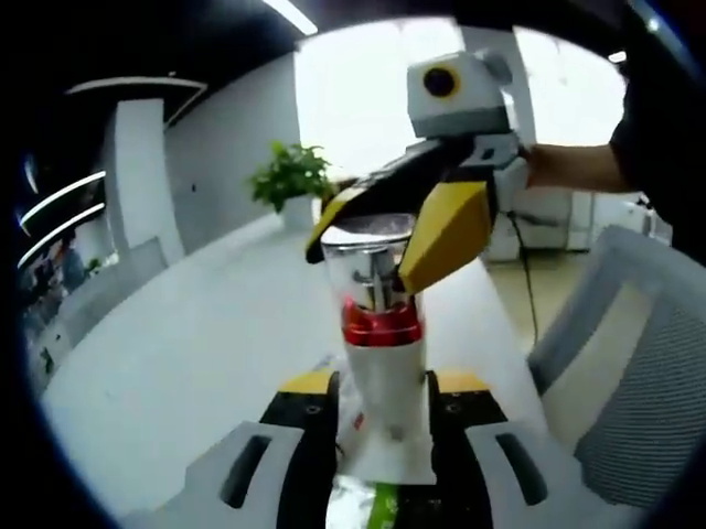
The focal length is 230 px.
> What is the distance between the camera and the long white table at pixel (198, 352)?
0.265m
> how much further back is the point at (468, 330) compared to the point at (382, 243)
0.182m
> Please determine how far apart the long white table at pixel (198, 352) and the point at (202, 241) are.
3.012m
> What's the camera depth reading for the point at (343, 72)?
1.593m
> From the camera, how far is the point at (459, 213)?
0.075m
